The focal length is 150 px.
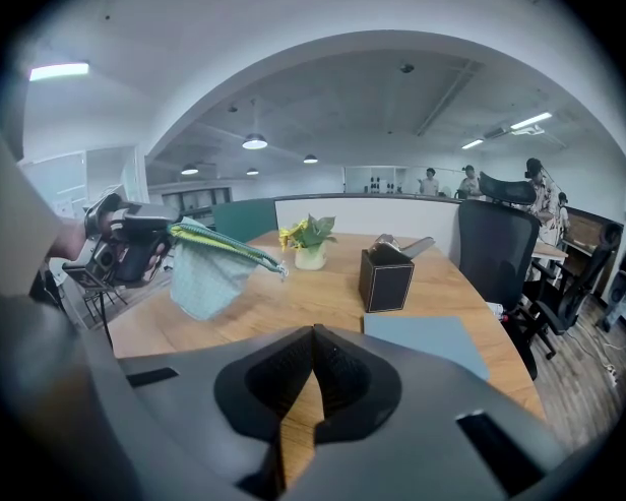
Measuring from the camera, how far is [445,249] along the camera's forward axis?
2.342 ft

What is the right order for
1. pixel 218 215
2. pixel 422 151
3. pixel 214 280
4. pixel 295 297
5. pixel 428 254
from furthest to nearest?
pixel 422 151
pixel 218 215
pixel 428 254
pixel 295 297
pixel 214 280

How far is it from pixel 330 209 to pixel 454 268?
26.72 inches

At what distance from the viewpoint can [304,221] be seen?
0.48 m

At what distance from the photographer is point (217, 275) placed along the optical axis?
217 mm

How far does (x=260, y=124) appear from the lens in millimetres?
3193

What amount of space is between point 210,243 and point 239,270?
62mm

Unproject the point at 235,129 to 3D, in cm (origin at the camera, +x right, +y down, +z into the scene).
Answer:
(-200.3, -310.2, 308.7)

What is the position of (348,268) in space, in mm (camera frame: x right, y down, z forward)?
(118, 62, 505)

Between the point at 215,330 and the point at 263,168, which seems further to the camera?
the point at 263,168

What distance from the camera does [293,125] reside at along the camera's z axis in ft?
11.54

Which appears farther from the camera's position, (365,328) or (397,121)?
(397,121)

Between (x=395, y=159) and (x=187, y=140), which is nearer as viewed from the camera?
(x=187, y=140)

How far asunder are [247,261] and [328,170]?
5.79 m

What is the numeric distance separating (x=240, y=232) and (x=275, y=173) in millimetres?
4665

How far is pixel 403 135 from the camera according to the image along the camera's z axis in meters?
3.80

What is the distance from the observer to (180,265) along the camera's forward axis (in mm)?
188

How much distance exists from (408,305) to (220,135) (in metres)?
4.97

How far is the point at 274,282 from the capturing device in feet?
1.51

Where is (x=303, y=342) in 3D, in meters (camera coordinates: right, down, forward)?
(-0.006, 0.061, 0.092)

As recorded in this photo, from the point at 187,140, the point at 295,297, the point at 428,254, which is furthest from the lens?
the point at 187,140

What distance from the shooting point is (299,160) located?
4958 mm

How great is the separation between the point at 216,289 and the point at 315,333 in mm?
195
